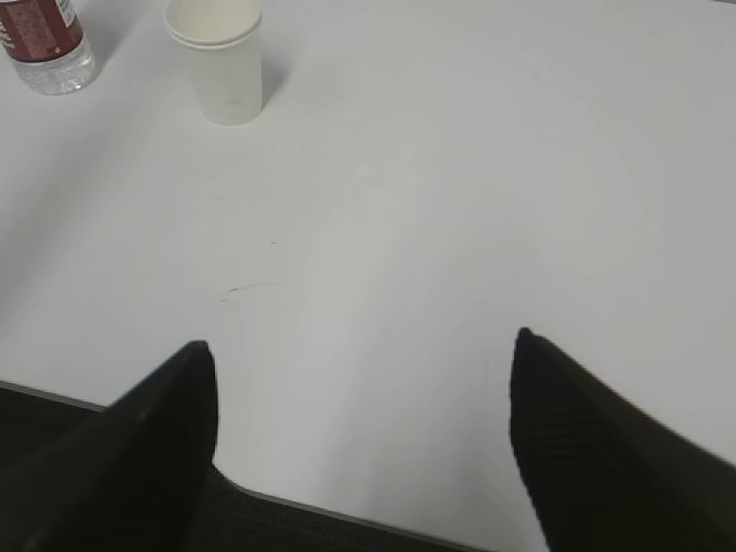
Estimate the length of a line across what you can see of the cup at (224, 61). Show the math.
Real size ≈ 6.0 cm
Endpoints: (181, 63), (261, 61)
Size in pixels = √((261 − 181)² + (63 − 61)²) = 80 px
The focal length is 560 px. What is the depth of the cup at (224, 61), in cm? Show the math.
Distance from the camera = focal length × real size ÷ size in pixels = 560 × 6.0 ÷ 80 = 42.0 cm
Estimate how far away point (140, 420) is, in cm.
8.5
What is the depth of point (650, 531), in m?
0.070
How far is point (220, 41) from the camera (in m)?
0.409
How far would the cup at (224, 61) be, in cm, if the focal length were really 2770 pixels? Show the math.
Distance from the camera = focal length × real size ÷ size in pixels = 2770 × 6.0 ÷ 80 = 207.8 cm
